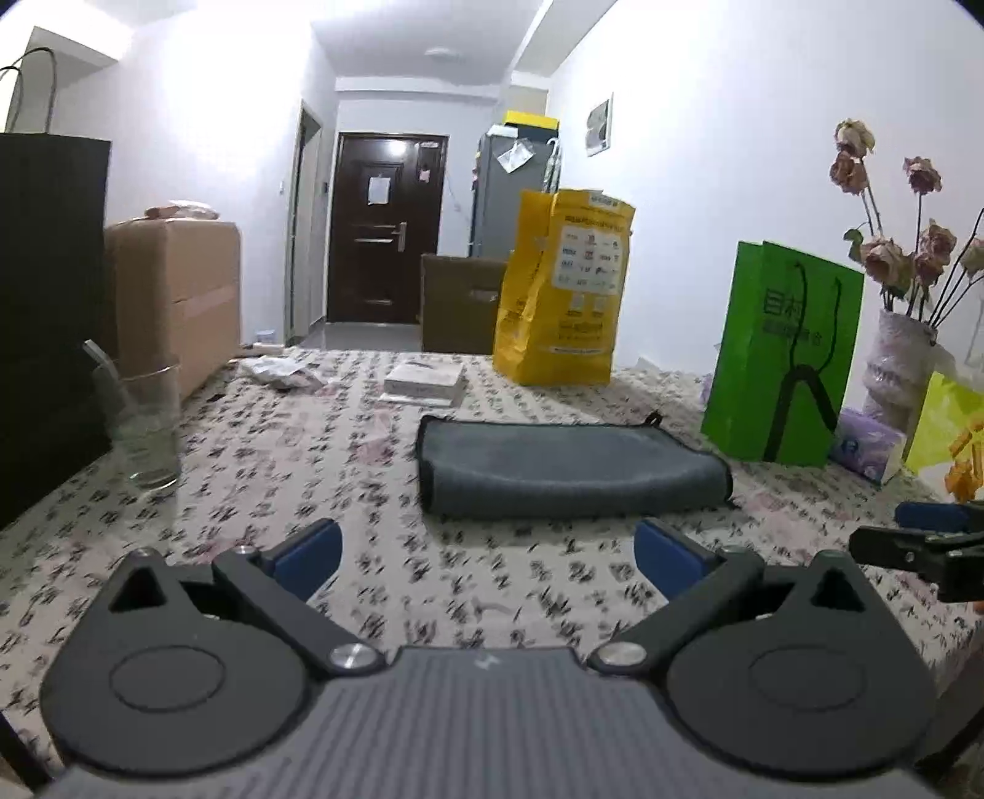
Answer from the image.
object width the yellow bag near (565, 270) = 19 cm
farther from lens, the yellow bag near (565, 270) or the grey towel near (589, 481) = the yellow bag
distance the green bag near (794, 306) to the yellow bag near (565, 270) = 32 cm
